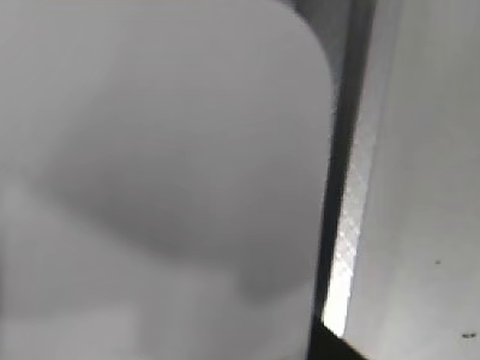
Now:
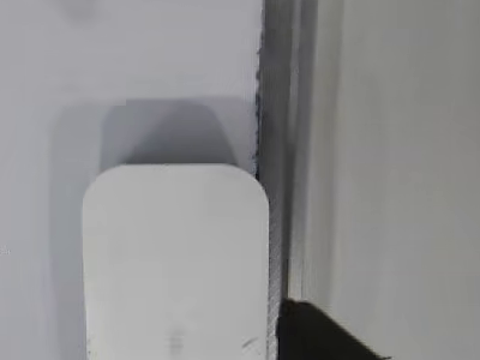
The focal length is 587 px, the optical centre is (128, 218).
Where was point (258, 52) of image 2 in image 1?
out of view
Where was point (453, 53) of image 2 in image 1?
out of view
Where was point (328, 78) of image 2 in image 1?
out of view
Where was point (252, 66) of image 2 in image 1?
out of view
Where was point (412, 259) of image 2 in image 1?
out of view
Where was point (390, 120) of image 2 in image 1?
out of view
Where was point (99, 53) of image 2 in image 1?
out of view
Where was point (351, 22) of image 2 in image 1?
out of view
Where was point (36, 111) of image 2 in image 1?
out of view
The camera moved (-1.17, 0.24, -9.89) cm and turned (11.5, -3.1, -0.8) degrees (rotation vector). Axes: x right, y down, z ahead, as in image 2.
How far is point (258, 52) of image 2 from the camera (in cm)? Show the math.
In image 1: out of view, so can't triangulate
Depth ≈ 19.9 cm
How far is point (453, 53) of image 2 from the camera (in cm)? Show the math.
In image 1: out of view, so can't triangulate
Depth ≈ 20.0 cm
